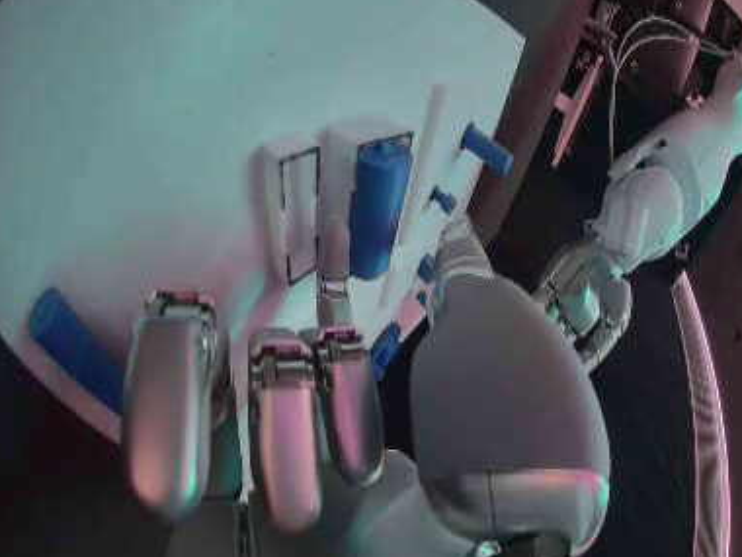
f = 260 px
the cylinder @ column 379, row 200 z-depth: 11.3 cm.
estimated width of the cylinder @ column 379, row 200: 2.4 cm.
